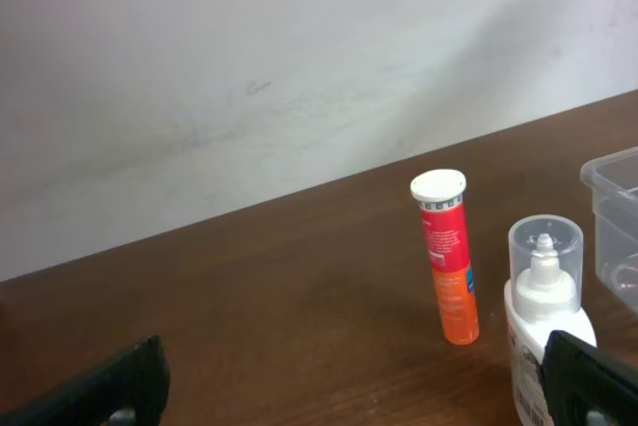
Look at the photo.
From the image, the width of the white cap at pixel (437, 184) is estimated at 1.3 inches.
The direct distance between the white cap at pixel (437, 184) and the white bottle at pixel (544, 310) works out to 3.8 inches.
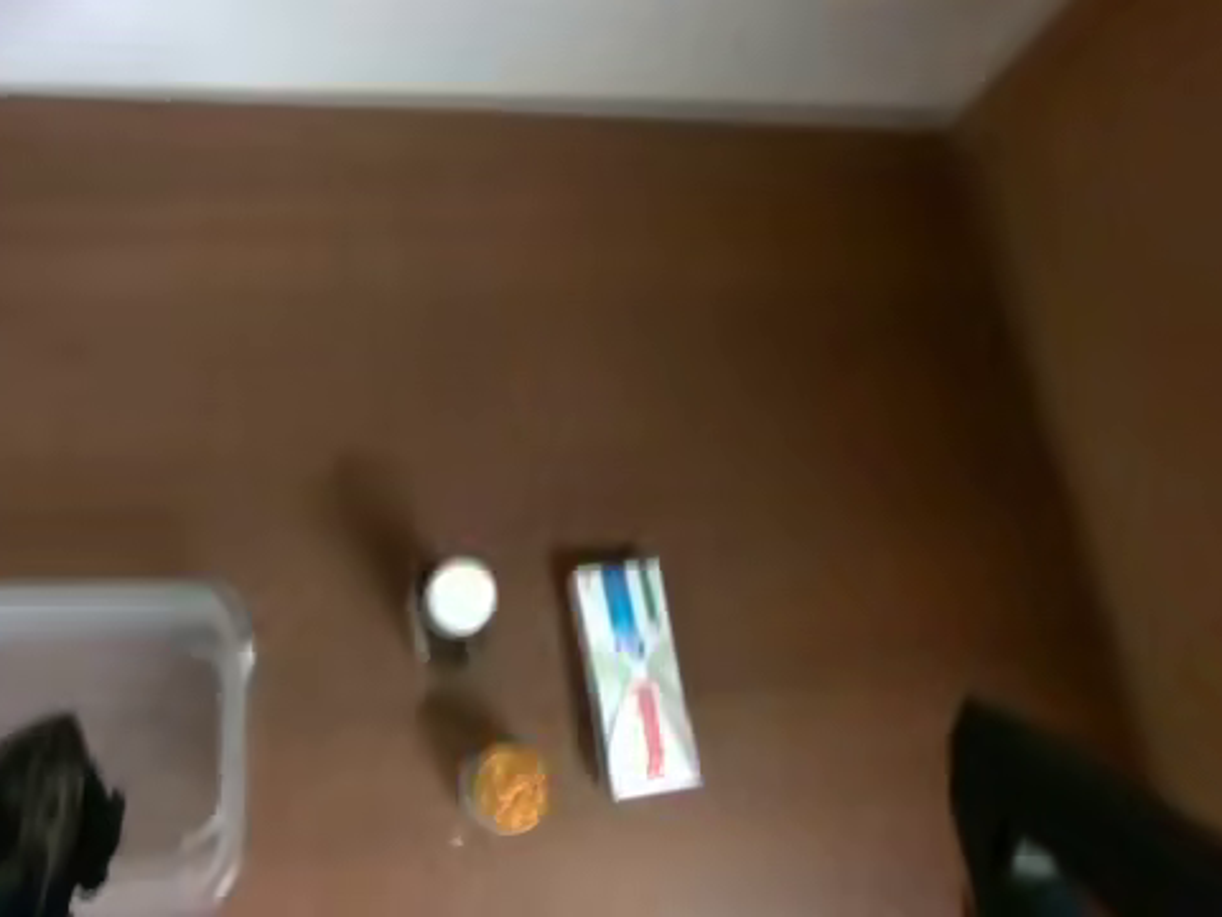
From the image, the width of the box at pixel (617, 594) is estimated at 2.1 inches.
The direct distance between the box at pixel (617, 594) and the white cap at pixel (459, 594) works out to 5.1 inches.
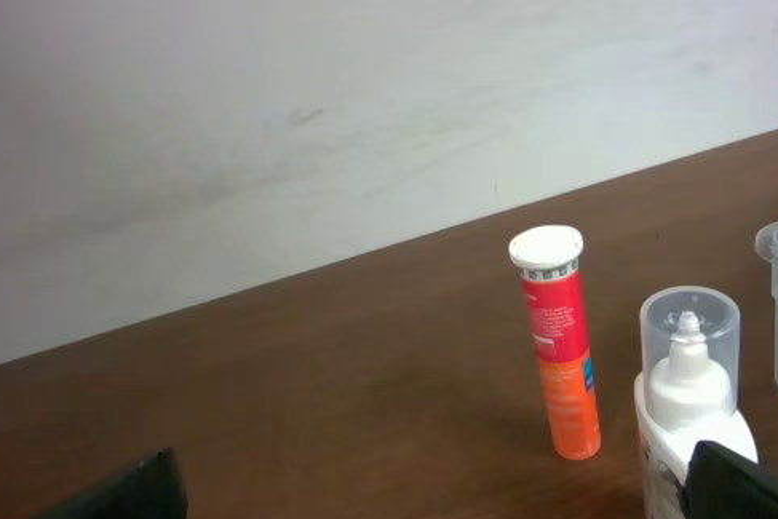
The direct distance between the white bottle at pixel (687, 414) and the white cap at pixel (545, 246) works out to 3.7 inches.
